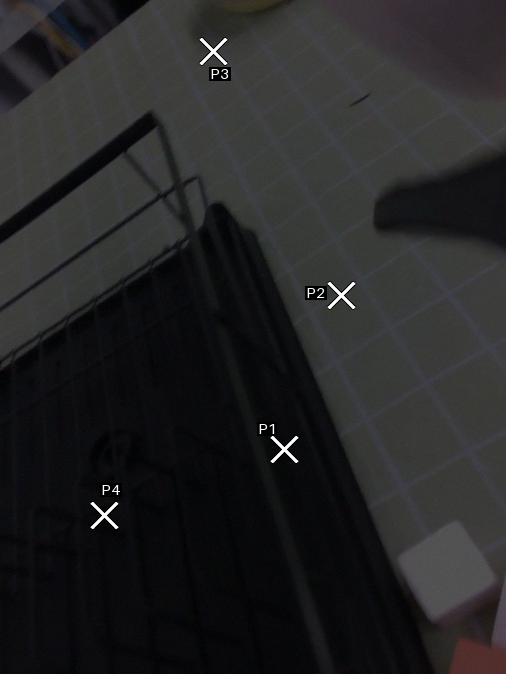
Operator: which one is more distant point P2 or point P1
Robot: Point P2.
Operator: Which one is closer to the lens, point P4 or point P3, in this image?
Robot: Point P4.
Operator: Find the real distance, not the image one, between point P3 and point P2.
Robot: 39.8 centimeters.
